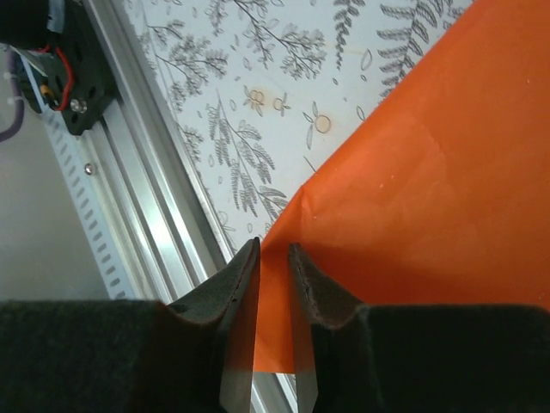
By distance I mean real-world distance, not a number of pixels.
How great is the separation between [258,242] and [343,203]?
4.0 centimetres

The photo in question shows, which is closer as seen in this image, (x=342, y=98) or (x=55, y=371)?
(x=55, y=371)

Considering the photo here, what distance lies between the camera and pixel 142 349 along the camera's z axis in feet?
0.104

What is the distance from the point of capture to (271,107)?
177mm

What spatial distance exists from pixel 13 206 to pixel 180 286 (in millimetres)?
287

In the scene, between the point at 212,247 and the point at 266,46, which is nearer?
the point at 266,46

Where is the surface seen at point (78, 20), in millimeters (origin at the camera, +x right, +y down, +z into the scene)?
(-149, -139, 251)

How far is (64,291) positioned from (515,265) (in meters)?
0.394

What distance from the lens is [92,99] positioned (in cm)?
25.5

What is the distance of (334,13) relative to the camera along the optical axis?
0.151 metres

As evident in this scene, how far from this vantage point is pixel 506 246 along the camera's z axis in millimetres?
120

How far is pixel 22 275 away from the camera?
1.297ft

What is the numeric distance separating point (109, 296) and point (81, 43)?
0.210 metres

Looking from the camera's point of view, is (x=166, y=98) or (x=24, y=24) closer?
(x=166, y=98)

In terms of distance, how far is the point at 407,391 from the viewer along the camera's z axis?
0.029 m

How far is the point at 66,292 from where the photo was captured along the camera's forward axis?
1.153 ft

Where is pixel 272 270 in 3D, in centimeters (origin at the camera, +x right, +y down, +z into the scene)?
(-0.2, 3.0, 15.7)

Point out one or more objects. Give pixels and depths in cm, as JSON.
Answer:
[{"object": "paper", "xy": [430, 189], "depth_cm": 12.9}, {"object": "tabletop", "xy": [258, 86], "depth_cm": 18.0}, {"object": "aluminium rail", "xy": [146, 198], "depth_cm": 25.1}]
